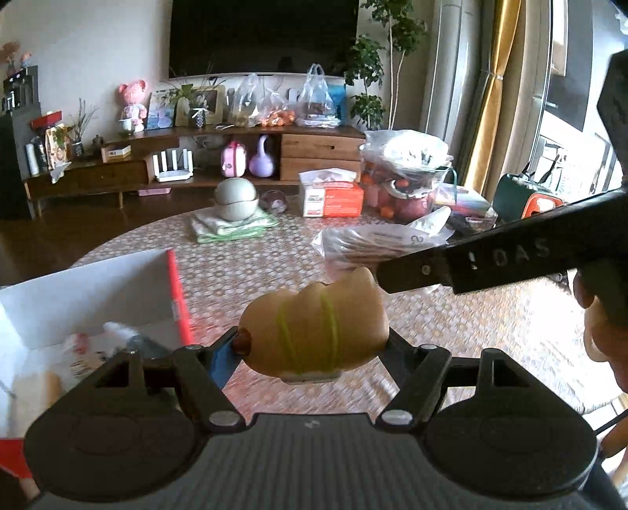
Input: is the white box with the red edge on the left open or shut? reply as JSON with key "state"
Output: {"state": "open"}
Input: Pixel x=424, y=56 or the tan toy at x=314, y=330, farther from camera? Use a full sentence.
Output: Looking at pixel x=424, y=56 and the tan toy at x=314, y=330, the one further back is pixel x=424, y=56.
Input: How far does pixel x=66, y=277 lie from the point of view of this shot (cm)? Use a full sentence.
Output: The camera is separated from pixel x=66, y=277 by 26.2 cm.
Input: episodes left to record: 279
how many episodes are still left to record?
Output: There are 279 episodes left to record.
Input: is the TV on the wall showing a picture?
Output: No, its screen is dark.
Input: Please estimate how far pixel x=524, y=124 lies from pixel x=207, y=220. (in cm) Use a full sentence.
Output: distance from pixel x=524, y=124 to pixel x=207, y=220 is roughly 181.5 cm
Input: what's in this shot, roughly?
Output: A black gripper holds a tan, squishy-looking object with green marks over a table with a patterned cover, with a wooden TV cabinet and plants behind it.
